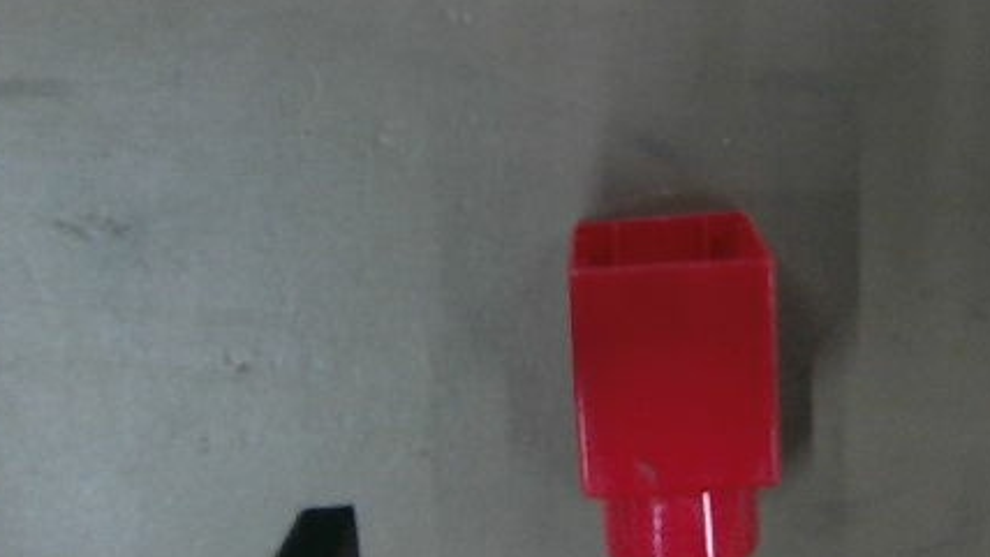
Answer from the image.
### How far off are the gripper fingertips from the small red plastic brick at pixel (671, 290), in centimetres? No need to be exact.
3 cm.

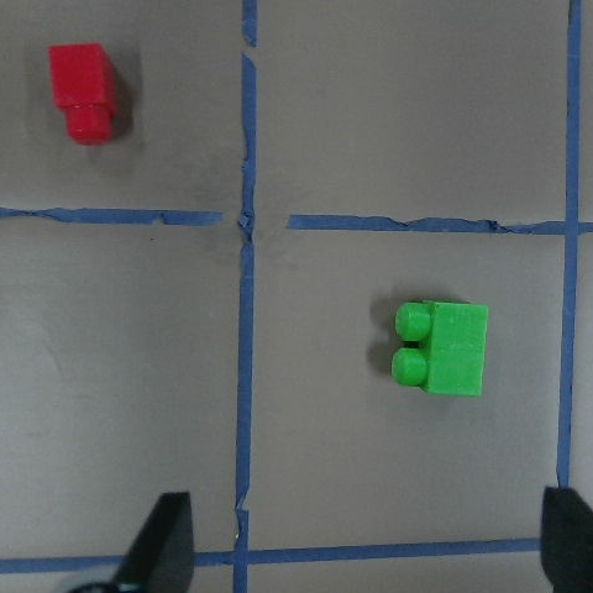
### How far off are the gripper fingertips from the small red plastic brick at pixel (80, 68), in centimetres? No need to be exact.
32 cm.

